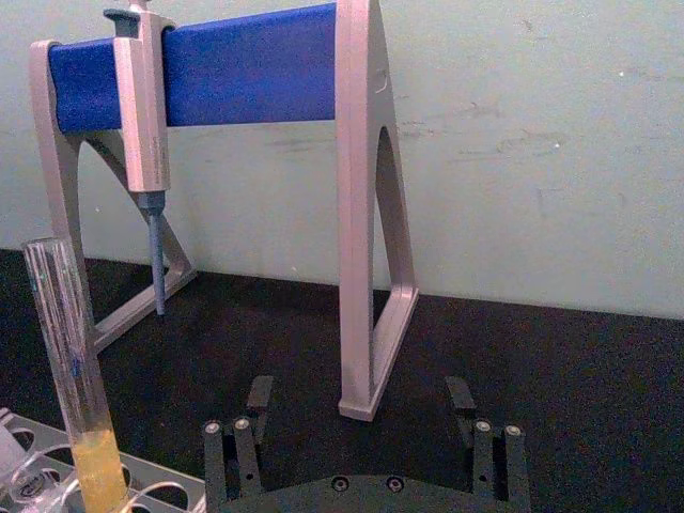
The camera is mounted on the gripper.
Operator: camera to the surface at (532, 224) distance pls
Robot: 37.7cm
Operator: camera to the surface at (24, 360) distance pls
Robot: 41.0cm
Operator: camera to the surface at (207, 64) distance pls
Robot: 28.6cm
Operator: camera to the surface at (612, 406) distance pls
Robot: 28.8cm
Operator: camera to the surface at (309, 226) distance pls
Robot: 46.1cm
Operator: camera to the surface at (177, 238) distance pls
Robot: 53.5cm
